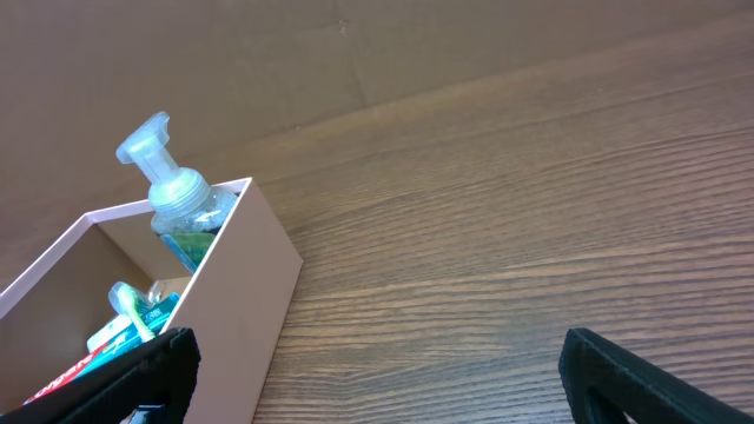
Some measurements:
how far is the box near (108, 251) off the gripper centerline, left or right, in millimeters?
261 mm left
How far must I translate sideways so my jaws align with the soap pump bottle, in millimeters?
137 mm left
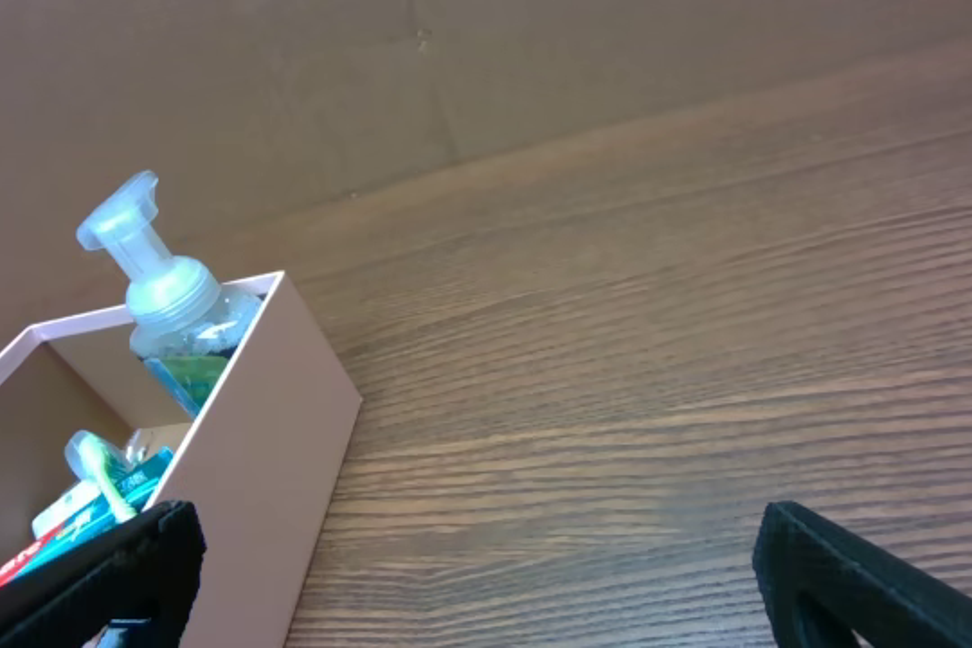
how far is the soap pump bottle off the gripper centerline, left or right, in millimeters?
137 mm left
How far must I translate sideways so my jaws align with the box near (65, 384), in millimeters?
261 mm left
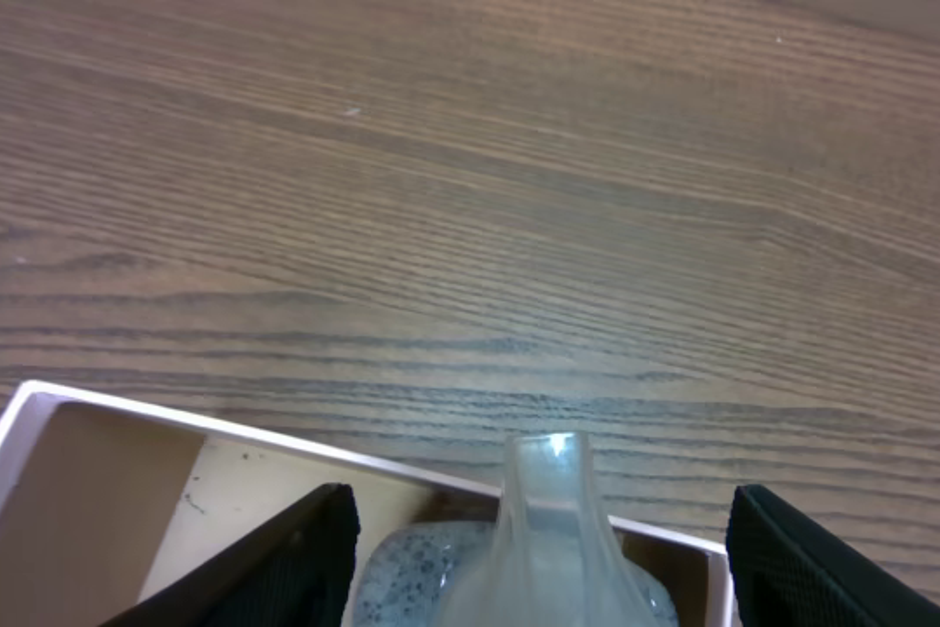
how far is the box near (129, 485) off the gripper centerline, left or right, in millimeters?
136 mm left
